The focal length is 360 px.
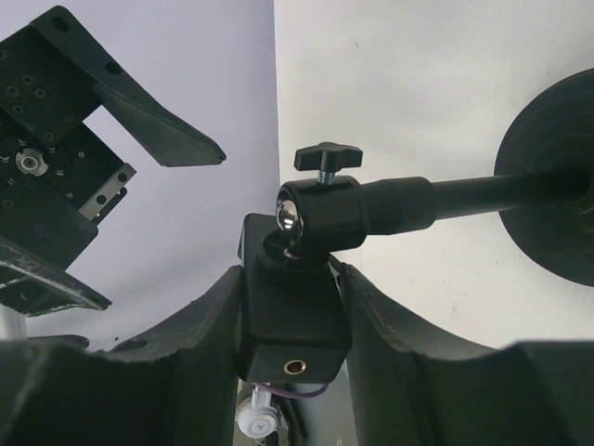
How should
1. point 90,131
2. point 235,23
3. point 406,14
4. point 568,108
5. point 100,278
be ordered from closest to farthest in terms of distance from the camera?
point 568,108
point 90,131
point 406,14
point 235,23
point 100,278

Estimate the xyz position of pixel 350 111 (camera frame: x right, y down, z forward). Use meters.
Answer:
(0.062, -0.138, 0.426)

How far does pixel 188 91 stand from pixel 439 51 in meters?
0.468

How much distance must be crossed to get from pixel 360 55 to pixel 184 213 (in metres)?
0.463

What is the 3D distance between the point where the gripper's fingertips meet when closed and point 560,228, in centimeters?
15.8

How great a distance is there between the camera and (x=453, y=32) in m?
0.267

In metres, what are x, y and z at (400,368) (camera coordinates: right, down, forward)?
(0.017, 0.024, 0.061)

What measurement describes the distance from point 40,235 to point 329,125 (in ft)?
1.198

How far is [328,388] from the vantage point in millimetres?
615

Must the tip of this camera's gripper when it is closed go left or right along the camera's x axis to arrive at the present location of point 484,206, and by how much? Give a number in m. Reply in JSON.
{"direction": "right", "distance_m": 0.084}

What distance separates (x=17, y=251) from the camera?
5.90 inches

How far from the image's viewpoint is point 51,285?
0.498 feet

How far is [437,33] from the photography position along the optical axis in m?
0.282

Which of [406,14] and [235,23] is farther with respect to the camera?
[235,23]

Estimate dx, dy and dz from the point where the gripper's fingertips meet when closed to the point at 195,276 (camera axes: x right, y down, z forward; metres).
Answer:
(-0.221, 0.087, 0.634)

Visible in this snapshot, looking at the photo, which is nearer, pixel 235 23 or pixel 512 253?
pixel 512 253

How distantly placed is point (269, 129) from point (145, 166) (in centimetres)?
24.1

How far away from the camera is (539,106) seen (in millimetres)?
206

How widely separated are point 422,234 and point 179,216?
51.5 centimetres

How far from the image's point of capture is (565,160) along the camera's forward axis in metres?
0.196

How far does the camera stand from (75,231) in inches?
8.35

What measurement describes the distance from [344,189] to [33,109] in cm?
18.2

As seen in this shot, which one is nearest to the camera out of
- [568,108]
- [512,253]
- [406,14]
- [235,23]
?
[568,108]

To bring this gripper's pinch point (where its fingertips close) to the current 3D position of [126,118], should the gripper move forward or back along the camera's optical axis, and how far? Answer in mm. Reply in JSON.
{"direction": "forward", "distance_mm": 62}

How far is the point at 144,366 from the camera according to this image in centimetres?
4.3

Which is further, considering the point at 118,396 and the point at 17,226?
the point at 17,226

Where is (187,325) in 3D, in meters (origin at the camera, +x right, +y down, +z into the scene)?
(-0.026, 0.023, 0.085)
